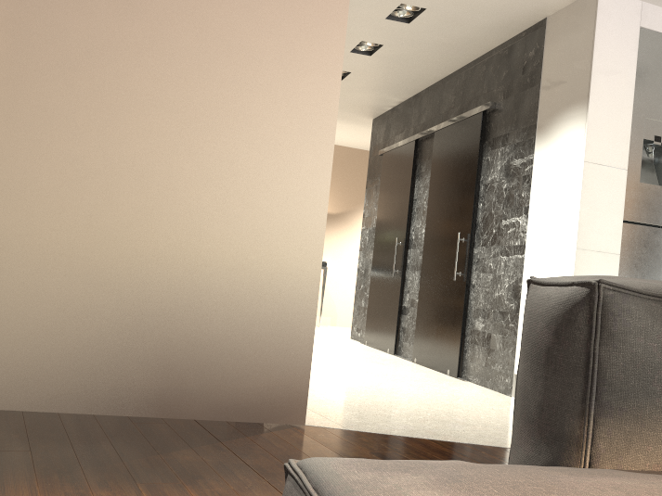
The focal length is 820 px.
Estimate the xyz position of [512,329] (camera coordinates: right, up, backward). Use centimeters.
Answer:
(119, -54, -529)

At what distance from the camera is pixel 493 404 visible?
475 cm

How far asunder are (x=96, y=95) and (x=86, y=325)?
0.93m

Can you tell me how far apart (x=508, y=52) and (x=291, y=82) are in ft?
9.17

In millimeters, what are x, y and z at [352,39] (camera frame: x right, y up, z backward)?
(170, 1614, -6307)

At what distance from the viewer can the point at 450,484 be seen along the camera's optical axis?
0.96m

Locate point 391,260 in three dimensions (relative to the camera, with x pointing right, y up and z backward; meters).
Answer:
(0.59, -0.12, -7.87)

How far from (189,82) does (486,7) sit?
8.43 ft

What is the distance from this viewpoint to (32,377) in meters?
3.30

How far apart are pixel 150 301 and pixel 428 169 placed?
14.0ft

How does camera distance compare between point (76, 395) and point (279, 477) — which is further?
point (76, 395)

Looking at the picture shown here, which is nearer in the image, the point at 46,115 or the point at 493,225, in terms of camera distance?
the point at 46,115

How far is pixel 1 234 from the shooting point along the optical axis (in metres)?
3.28

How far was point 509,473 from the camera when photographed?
1046mm

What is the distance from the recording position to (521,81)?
556cm

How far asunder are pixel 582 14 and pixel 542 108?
644mm

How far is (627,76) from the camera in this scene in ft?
15.6

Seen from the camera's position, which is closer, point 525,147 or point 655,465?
point 655,465

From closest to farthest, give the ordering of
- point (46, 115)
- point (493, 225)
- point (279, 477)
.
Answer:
point (279, 477) → point (46, 115) → point (493, 225)

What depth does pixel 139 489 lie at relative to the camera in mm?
2307

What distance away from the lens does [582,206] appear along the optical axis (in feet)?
15.2

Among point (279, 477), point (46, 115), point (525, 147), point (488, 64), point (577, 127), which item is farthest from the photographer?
point (488, 64)

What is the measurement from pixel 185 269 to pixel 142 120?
2.09ft
